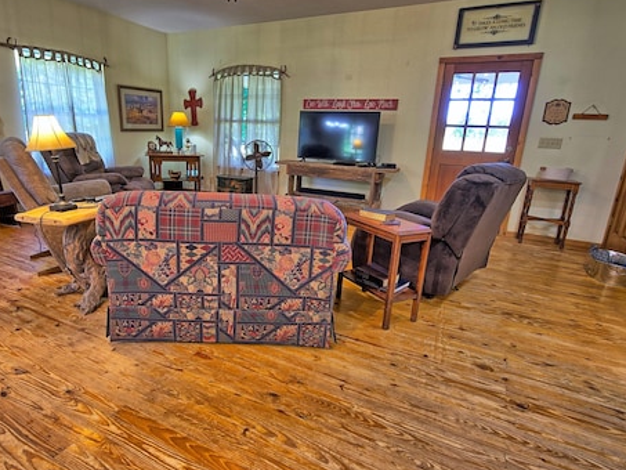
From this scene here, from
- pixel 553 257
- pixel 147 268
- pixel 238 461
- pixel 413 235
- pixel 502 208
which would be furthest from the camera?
pixel 553 257

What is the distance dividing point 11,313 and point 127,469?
1.53 meters

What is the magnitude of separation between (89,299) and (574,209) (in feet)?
15.5

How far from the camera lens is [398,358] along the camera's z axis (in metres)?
2.02

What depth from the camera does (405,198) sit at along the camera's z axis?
4.93 m

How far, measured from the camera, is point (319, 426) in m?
1.51

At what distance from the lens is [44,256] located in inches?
117

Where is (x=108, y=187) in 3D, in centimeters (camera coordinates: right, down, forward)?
(-205, -48, 347)

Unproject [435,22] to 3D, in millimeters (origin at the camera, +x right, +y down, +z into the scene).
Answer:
(1385, -2445, 4393)

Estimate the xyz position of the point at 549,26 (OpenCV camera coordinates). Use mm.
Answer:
(2400, -2146, 4057)

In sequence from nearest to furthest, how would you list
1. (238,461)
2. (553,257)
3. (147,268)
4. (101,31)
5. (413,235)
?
1. (238,461)
2. (147,268)
3. (413,235)
4. (553,257)
5. (101,31)

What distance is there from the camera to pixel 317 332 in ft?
6.49

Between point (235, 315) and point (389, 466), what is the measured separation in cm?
95

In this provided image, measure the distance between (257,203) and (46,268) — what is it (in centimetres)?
217

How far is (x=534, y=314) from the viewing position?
8.68 feet

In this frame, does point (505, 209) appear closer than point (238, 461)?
No

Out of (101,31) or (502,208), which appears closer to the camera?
(502,208)

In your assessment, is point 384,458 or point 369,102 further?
point 369,102

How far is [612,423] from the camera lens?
1710 millimetres

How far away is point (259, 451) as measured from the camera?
1.37 metres

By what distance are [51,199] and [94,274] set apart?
73 cm

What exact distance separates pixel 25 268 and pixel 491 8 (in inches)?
205

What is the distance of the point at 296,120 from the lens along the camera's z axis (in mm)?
5292
